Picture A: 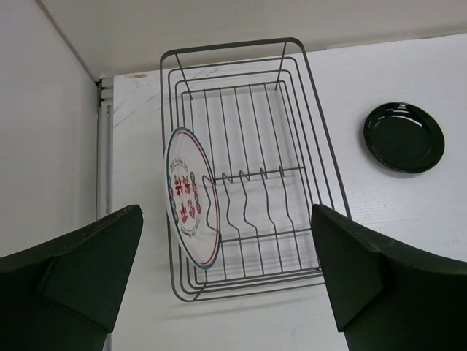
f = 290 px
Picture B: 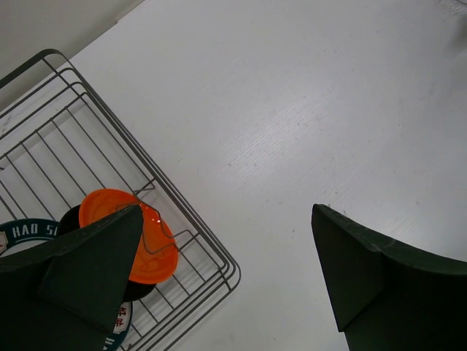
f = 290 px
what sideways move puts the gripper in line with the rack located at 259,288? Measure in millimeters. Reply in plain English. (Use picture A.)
Around 45 mm to the right.
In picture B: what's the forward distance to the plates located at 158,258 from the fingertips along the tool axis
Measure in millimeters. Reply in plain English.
About 75 mm, forward only.
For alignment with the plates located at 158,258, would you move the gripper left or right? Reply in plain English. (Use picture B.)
Left.
